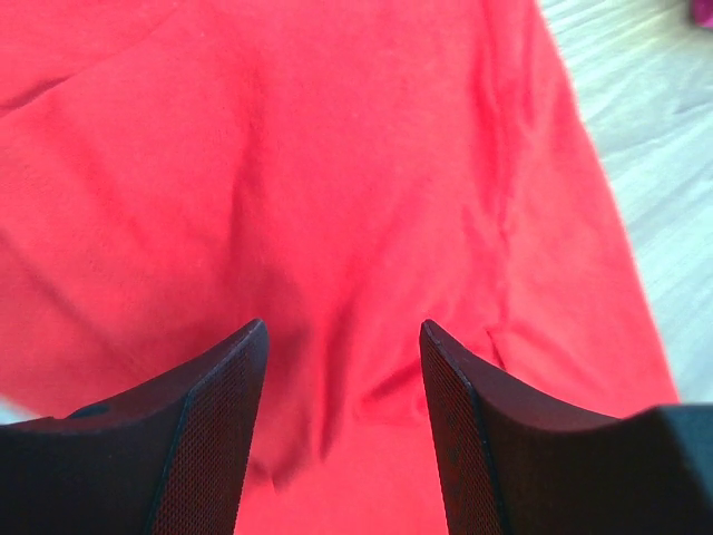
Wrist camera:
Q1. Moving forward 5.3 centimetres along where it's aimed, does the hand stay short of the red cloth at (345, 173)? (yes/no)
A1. Yes.

